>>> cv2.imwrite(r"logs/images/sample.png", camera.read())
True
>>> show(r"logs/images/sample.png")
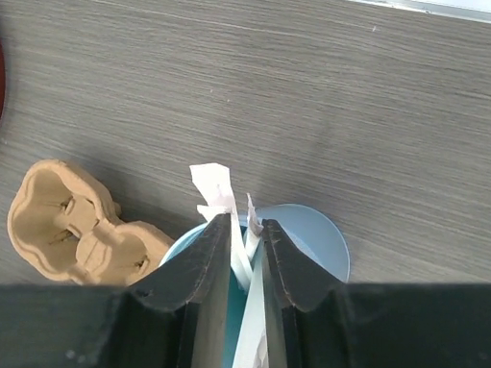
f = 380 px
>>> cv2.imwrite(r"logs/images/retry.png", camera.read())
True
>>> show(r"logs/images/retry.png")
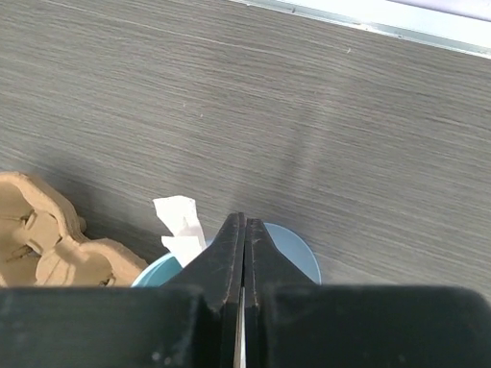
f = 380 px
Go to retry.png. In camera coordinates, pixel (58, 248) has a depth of 13.1 inches.
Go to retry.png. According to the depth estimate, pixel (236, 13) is 13.9 inches from the camera.
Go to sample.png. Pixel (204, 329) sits 3.1 inches from the camera.
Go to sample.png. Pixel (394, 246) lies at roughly 12.6 inches from the camera.
